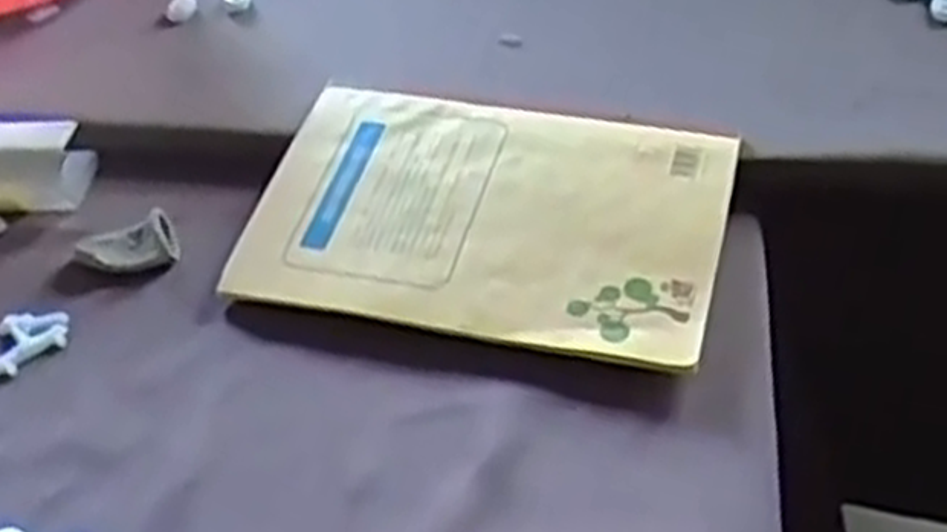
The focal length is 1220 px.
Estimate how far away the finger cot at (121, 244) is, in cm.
56.0
